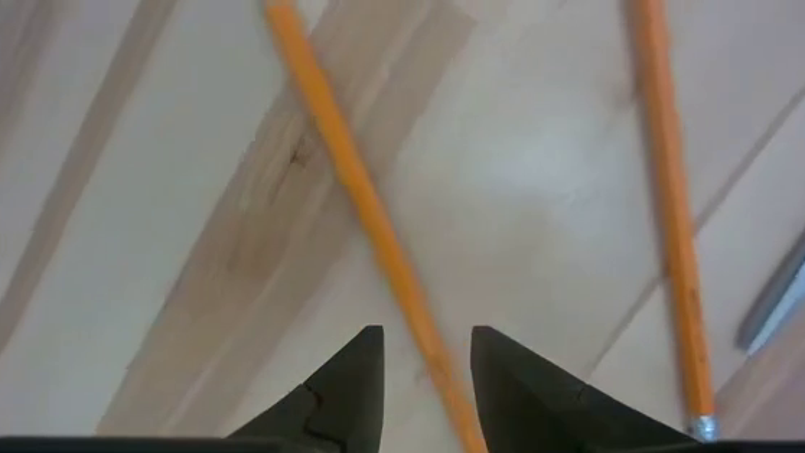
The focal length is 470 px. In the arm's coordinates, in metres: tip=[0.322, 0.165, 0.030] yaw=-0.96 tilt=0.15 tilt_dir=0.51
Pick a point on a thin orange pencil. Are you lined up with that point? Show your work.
Thin orange pencil: pixel (370, 217)
Spot straight below the gripper: (415, 295)
Offset right in the image ≈ -0.014 m
Offset up in the image ≈ 0.024 m
Image right, in the arm's axes = (cos(yaw), sin(yaw)) = (cos(-0.96), sin(-0.96)) = (0.574, -0.819)
Image up, in the arm's axes = (-sin(yaw), cos(yaw)) = (0.819, 0.574)
Move = offset right × image right + offset up × image up = -0.014 × (0.574, -0.819) + 0.024 × (0.819, 0.574) = (0.012, 0.025) m
New position = tip + move = (0.322, 0.165) + (0.012, 0.025) = (0.334, 0.190) m
Distance to move = √(0.012² + 0.025²) = 0.028 m
Lined up (within 0.02 m)? 0.028 ≥ 0.02, so no
